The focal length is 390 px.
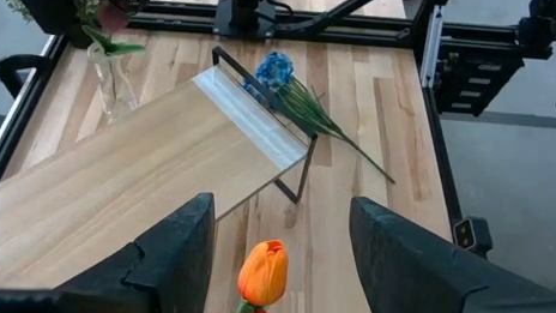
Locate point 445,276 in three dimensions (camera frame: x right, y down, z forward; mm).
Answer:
(28, 20, 67)

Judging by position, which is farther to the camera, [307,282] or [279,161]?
[307,282]

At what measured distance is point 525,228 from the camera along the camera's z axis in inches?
63.12

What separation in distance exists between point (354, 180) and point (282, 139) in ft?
0.657

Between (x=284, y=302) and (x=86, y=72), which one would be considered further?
(x=86, y=72)

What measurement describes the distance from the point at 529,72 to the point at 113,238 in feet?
7.596

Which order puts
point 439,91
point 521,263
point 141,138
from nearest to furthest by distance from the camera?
point 141,138, point 439,91, point 521,263

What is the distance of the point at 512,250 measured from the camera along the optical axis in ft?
5.086

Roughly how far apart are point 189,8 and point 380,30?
0.417 meters

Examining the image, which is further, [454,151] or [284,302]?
[454,151]

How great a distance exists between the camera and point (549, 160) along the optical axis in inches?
70.92

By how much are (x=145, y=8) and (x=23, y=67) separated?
277mm

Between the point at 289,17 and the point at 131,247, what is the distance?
822 mm

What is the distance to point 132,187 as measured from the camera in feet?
1.479

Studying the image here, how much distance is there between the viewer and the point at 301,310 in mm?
539

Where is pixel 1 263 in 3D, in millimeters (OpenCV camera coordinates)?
(-292, 113, 390)

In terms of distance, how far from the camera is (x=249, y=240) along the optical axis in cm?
58.4

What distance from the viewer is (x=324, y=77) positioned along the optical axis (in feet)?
2.541

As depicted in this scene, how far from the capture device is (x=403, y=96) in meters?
0.767

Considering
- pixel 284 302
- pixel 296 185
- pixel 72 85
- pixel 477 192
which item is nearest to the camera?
pixel 284 302

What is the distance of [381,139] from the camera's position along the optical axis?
2.318 feet

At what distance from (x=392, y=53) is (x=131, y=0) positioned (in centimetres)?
59.4

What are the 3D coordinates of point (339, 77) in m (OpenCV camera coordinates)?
(0.121, -0.158, 0.778)
